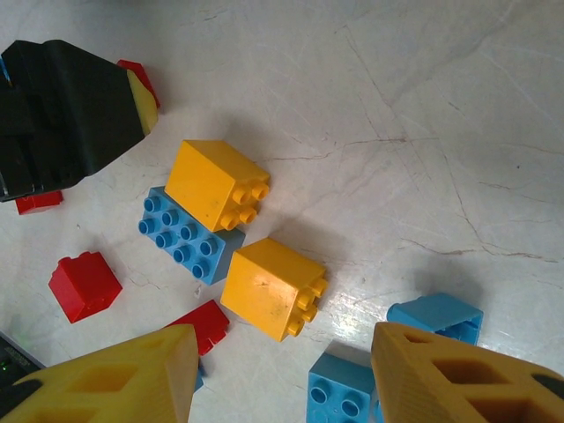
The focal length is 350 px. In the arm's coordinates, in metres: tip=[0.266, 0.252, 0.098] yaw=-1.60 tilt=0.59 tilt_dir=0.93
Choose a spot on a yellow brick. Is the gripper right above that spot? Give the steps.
Yellow brick: at (273, 286)
Spot straight below the gripper: (370, 262)
Error right in the image: about -0.036 m
Error up in the image: about -0.008 m
Image right, in the arm's axes = (cos(yaw), sin(yaw)) = (cos(-1.60), sin(-1.60)) = (-0.029, -1.000)
Image up, in the arm's axes = (-sin(yaw), cos(yaw)) = (1.000, -0.029)
Move = error right * image right + error up * image up = -0.036 * (-0.029, -1.000) + (-0.008) * (1.000, -0.029) = (-0.007, 0.036) m
Goal = tip + move = (0.266, 0.252) + (-0.007, 0.036) = (0.259, 0.288) m
Distance to move = sqrt((-0.007)^2 + 0.036^2) = 0.037 m
Lined up (within 0.02 m)? 0.037 >= 0.02, so no
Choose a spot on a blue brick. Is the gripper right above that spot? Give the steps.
Blue brick: at (187, 233)
Spot straight below the gripper: (370, 262)
Error right in the image: about -0.100 m
Error up in the image: about 0.010 m
Image right, in the arm's axes = (cos(yaw), sin(yaw)) = (cos(-1.60), sin(-1.60)) = (-0.029, -1.000)
Image up, in the arm's axes = (-sin(yaw), cos(yaw)) = (1.000, -0.029)
Move = error right * image right + error up * image up = -0.100 * (-0.029, -1.000) + 0.010 * (1.000, -0.029) = (0.013, 0.100) m
Goal = tip + move = (0.266, 0.252) + (0.013, 0.100) = (0.279, 0.352) m
Distance to move = sqrt(0.013^2 + 0.100^2) = 0.101 m
Lined up (within 0.02 m)? 0.101 >= 0.02, so no
